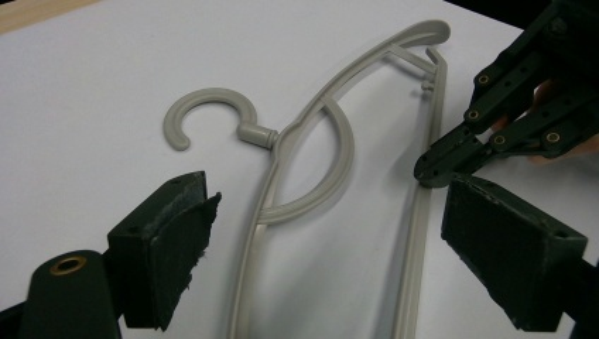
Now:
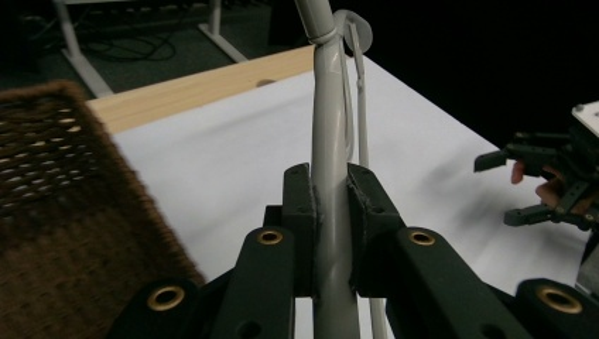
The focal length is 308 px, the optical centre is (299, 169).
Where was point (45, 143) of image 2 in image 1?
out of view
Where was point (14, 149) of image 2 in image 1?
out of view
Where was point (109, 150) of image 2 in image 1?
out of view
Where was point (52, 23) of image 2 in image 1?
out of view
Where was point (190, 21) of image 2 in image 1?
out of view
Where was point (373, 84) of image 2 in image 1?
out of view
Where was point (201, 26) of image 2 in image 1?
out of view
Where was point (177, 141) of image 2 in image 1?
out of view
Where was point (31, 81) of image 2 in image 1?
out of view
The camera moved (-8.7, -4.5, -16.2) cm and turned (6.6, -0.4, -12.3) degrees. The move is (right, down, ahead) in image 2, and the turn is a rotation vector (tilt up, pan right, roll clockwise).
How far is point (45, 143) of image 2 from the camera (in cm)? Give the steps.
In image 1: out of view, so can't triangulate
Estimated depth ≈ 25.2 cm
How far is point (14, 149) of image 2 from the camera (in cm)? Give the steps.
In image 1: out of view, so can't triangulate
Estimated depth ≈ 23.7 cm
